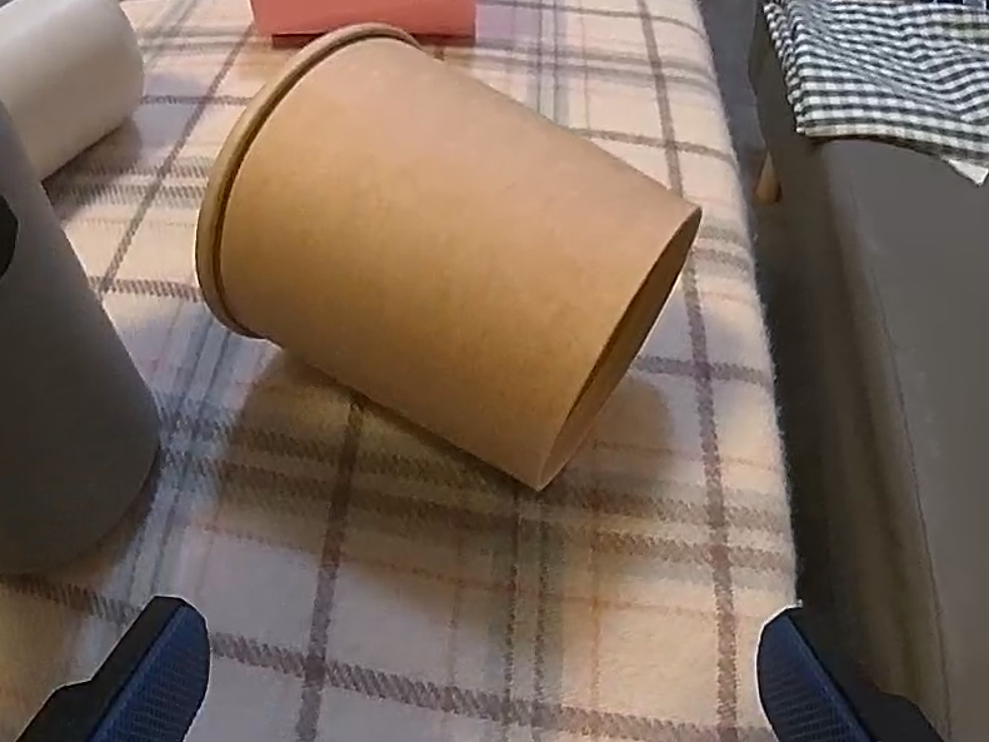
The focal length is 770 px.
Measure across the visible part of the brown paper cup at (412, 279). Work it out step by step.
True size ≈ 7.2 cm
Edges: (351, 386), (516, 103)
Apparent size = √((516 − 351)² + (386 − 103)²) = 328 px
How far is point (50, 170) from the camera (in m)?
0.247
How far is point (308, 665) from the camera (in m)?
0.164
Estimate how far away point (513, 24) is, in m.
0.327
